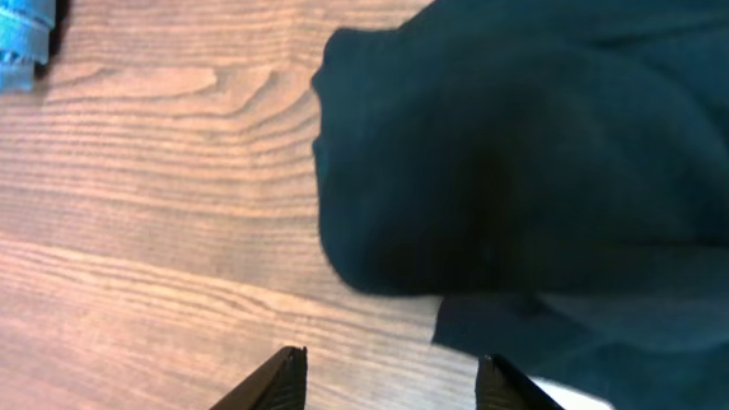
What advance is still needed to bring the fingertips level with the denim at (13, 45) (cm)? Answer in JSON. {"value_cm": 18.1}
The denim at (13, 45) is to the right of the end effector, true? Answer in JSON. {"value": false}
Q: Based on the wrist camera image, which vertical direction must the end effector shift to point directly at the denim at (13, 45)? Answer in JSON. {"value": "up"}
